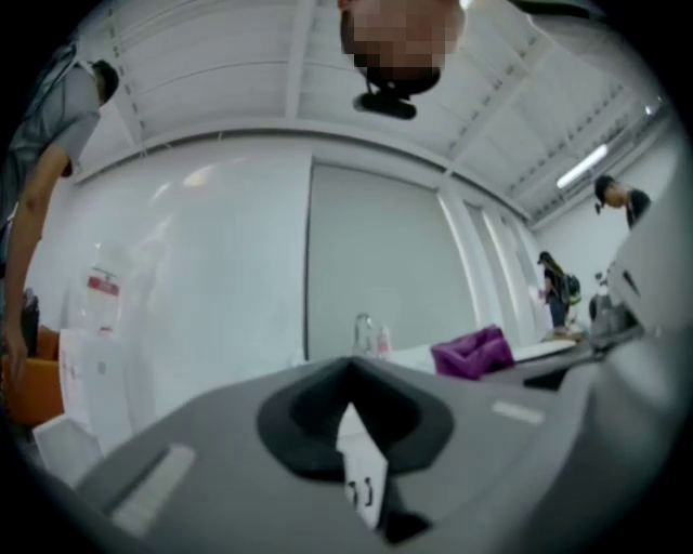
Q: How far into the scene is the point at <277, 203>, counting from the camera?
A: From the viewpoint of this photo, the point at <277, 203> is 102.4 cm away.
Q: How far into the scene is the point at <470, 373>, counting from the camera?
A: From the viewpoint of this photo, the point at <470, 373> is 9.5 cm away.
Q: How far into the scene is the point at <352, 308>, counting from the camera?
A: From the viewpoint of this photo, the point at <352, 308> is 106.0 cm away.
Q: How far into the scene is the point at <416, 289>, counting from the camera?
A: From the viewpoint of this photo, the point at <416, 289> is 126.5 cm away.
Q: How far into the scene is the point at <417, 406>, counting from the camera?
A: From the viewpoint of this photo, the point at <417, 406> is 5.4 cm away.
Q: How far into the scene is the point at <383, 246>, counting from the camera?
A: From the viewpoint of this photo, the point at <383, 246> is 132.9 cm away.
